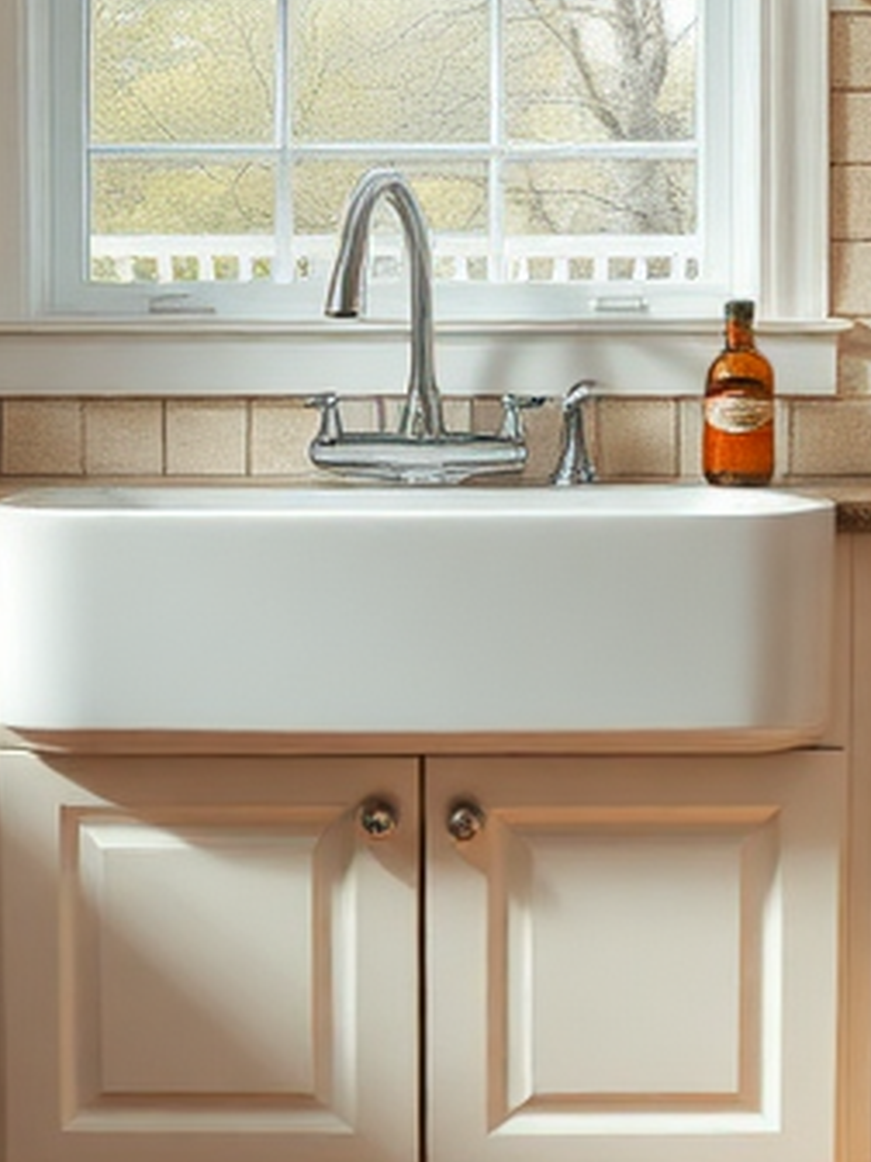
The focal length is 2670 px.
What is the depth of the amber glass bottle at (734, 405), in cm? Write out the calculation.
Edge pixels: (738, 300), (738, 487)
Real span ≈ 21.6 cm
Span in the image = 487 − 300 = 187 px
Depth = focal length × real span / span in the image = 2670 × 21.6 / 187 = 308.4 cm
